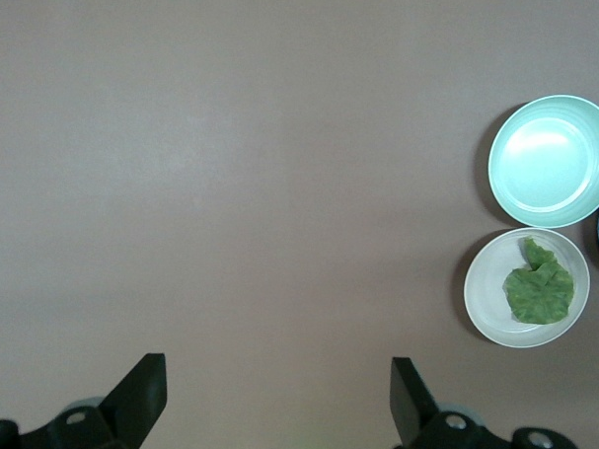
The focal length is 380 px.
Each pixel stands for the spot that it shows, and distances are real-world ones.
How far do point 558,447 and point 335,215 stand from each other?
525 mm

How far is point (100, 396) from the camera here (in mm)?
661

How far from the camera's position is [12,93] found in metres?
0.595

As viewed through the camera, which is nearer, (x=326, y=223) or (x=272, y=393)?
(x=326, y=223)

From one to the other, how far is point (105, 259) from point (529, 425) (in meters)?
0.781

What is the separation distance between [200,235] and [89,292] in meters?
0.216

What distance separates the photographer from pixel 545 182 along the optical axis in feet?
1.932

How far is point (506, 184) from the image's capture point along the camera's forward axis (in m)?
0.589

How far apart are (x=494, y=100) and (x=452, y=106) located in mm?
65

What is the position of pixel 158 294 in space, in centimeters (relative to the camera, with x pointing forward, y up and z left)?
(63.5, -11.7, 23.5)

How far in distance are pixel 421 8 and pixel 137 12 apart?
1.390 feet

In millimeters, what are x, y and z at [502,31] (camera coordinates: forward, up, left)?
(568, 289, -304)

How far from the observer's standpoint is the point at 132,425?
121mm

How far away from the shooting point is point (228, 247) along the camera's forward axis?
2.040 feet

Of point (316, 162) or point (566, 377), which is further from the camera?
point (566, 377)

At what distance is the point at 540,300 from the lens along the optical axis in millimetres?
605

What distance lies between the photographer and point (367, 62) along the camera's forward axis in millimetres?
578

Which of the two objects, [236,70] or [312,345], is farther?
[312,345]

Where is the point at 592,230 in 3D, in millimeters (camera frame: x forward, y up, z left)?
(605, -10, -472)

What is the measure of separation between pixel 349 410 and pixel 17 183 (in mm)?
668

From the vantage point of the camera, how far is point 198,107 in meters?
0.592
